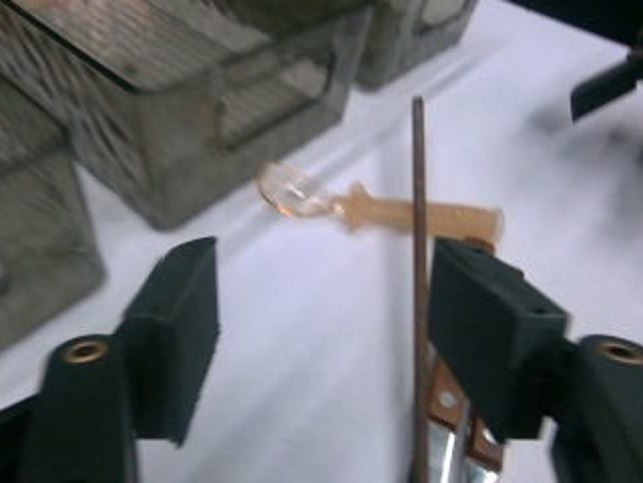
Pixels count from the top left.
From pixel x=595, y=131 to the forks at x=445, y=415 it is 275 mm.
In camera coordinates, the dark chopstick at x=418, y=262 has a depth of 212 mm.
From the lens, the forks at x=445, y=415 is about 167 mm away.
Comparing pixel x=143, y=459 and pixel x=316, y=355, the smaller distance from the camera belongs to pixel x=143, y=459.
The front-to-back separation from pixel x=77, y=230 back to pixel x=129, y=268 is 40 mm.
